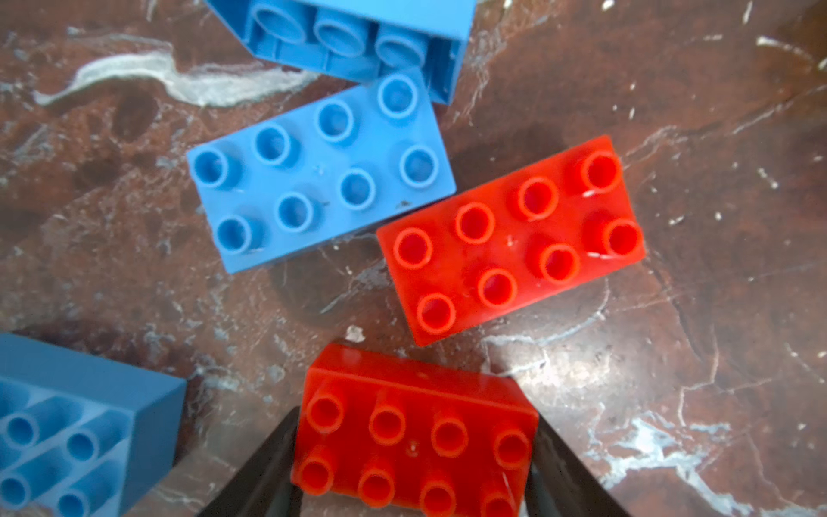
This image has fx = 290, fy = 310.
**Question:** Someone faces the lens and wants the blue lego @ (346, 162). Starting from the red lego @ (541, 230), which way should they reach, their left or right?
A. left B. right
**Answer:** B

**Question:** To stop the red lego @ (541, 230) from being pushed sideways into the blue lego @ (346, 162), which side of the red lego @ (541, 230) should a stopper go on, left or right, as the camera sees it?
A. left B. right
**Answer:** A

